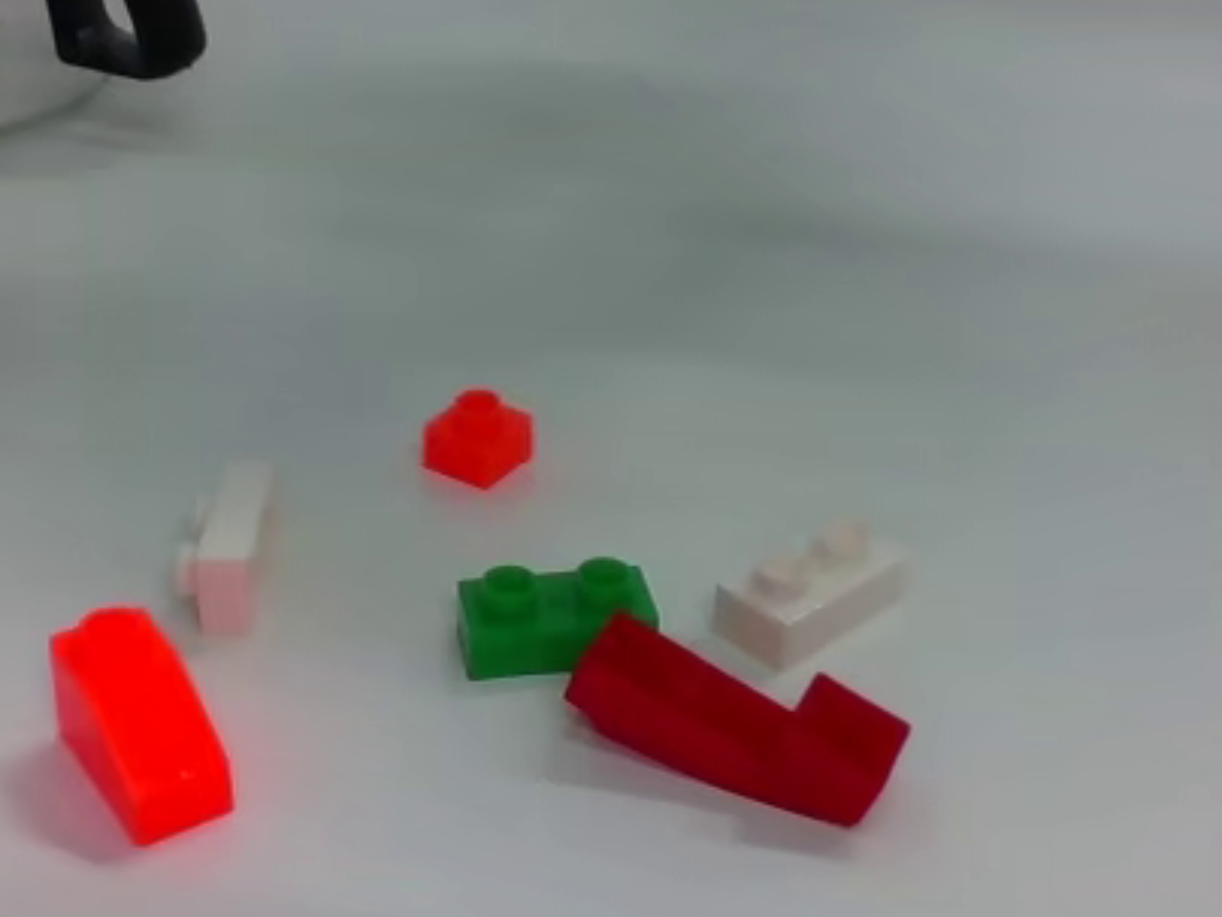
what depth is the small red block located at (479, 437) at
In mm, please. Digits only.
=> 353
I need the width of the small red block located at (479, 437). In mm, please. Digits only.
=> 21
